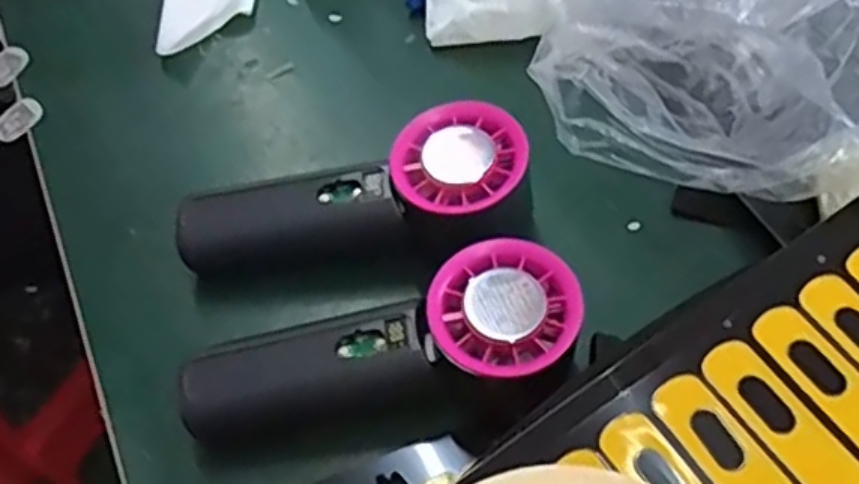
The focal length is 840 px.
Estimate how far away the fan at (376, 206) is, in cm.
37.4
